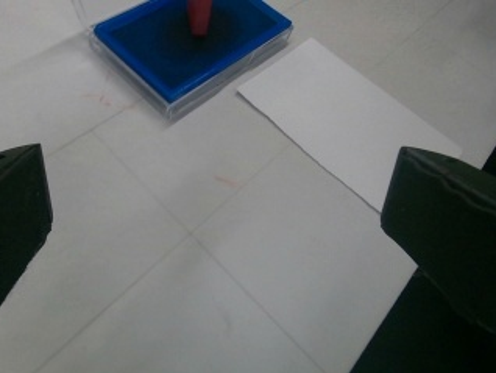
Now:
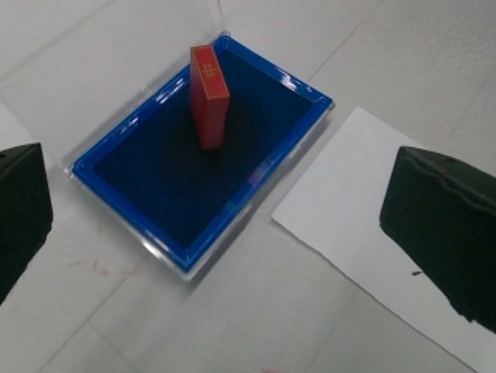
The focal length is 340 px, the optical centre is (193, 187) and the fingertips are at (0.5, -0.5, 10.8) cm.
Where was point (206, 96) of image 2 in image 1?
out of view
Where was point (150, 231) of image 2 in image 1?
[146, 75]
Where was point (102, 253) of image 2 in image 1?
[107, 92]
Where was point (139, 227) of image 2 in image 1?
[138, 71]
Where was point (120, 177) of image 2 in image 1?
[130, 40]
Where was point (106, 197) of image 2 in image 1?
[118, 49]
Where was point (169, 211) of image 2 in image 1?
[162, 66]
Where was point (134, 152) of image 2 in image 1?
[142, 27]
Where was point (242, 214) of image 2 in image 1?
[215, 80]
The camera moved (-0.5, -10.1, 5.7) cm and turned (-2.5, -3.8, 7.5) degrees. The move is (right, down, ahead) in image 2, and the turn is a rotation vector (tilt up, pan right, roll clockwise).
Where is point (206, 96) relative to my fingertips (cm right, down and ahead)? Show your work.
Match in image 1: out of view, so can't triangulate
Depth by eye ≈ 14.6 cm
Right of the camera = (x - centre x) × depth / focal length = (206 - 193) × 14.6 / 340 = 0.6 cm
Down from the camera = (y - centre y) × depth / focal length = (96 - 187) × 14.6 / 340 = -3.9 cm
Offset = (right, down, depth) - fingertips = (0.6, -3.9, 14.6) - (0.5, -0.5, 10.8) = (0.1, -3.4, 3.8) cm
Between the fingers? no
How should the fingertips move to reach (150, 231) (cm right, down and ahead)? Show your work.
Match in image 1: (146, 75)
Lens distortion: small
Corrected for the turn = (146, 75) rotated by (2.5, 3.8, -7.5) degrees = (153, 65)
Shift in y = 65 - 231 = -166 px
Pixels from centre = 65 - 187 = -122 px
Depth = (focal length × move down - pixels from centre × move ahead) / shift = (340 × (-10.1) - (-122) × 5.7) / (-166) = (-3434 - (-695.4)) / (-166) = -2738.6 / (-166) = 16.5 cm
Right of the camera = (x - centre x) × depth / focal length = (150 - 193) × 16.5 / 340 = -2.1 cm
Down from the camera = (y - centre y) × depth / focal length = (231 - 187) × 16.5 / 340 = 2.1 cm
Offset = (right, down, depth) - fingertips = (-2.1, 2.1, 16.5) - (0.5, -0.5, 10.8) = (-2.6, 2.6, 5.7) cm
Between the fingers? no
